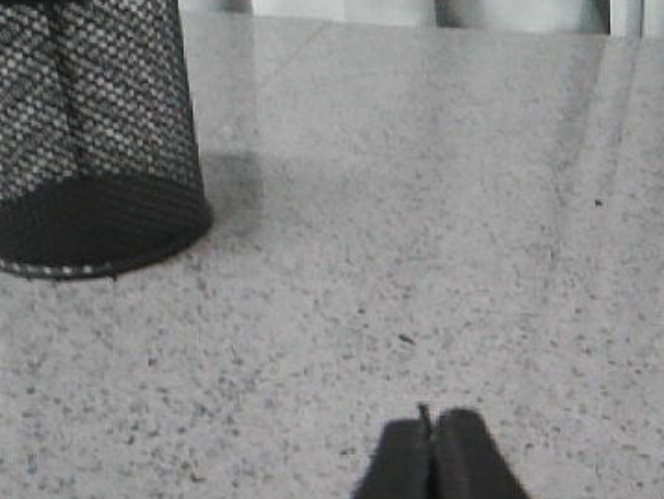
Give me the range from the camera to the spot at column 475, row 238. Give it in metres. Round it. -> roughly 0.33 m
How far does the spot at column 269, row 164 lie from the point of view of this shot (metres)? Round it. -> roughly 0.40 m
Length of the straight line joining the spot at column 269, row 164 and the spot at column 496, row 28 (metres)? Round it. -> roughly 0.29 m
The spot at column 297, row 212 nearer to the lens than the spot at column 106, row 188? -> no
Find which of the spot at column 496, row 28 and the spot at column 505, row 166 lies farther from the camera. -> the spot at column 496, row 28
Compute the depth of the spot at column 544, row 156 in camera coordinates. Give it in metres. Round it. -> roughly 0.39 m
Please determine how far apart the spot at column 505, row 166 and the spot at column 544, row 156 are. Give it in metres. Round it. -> roughly 0.02 m
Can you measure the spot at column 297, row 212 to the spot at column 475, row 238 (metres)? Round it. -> roughly 0.07 m
